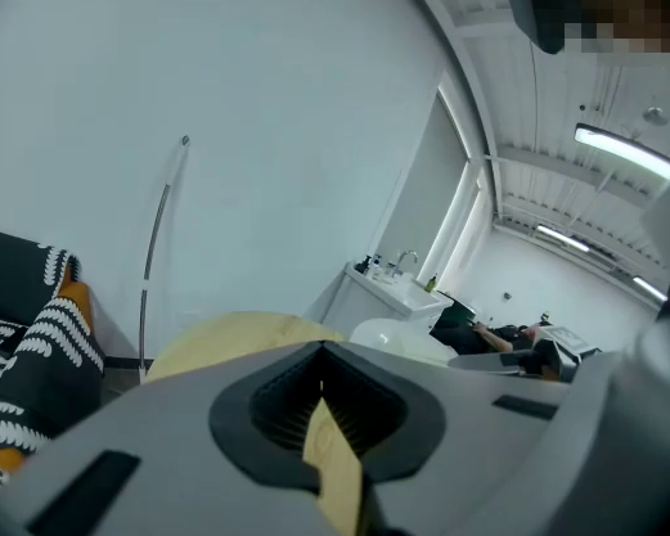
Q: Say the depth of the surface at (466, 207).
1. 6.6 feet
2. 11.0 feet
3. 4.0 feet
4. 2.4 feet
A: 1
Q: Say the depth of the surface at (470, 210).
1. 13.7 feet
2. 8.0 feet
A: 2
Q: Say the depth of the surface at (407, 235).
1. 5.1 feet
2. 10.6 feet
3. 2.5 feet
A: 1
Q: Say the depth of the surface at (251, 256).
1. 2.5 feet
2. 4.6 feet
A: 1
Q: Say the depth of the surface at (329, 208).
1. 13.8 feet
2. 6.3 feet
3. 1.3 feet
4. 2.9 feet
A: 4
Q: Say the depth of the surface at (422, 237).
1. 6.0 feet
2. 8.5 feet
3. 12.0 feet
A: 1
Q: what depth is the surface at (493, 278) at
1. 12.4 feet
2. 6.5 feet
3. 23.7 feet
A: 1
